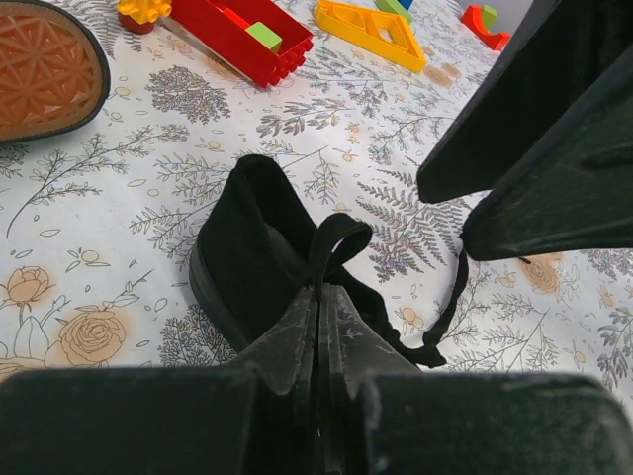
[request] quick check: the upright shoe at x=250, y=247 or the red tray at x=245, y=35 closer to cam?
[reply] The upright shoe
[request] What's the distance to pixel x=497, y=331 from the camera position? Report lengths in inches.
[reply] 11.7 in
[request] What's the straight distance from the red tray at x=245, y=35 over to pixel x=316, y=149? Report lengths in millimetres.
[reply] 104 mm
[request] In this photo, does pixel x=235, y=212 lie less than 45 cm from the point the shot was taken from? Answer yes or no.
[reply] Yes
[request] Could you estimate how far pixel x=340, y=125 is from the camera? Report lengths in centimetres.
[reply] 37.0 cm
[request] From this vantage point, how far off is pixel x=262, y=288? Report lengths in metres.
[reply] 0.188 m
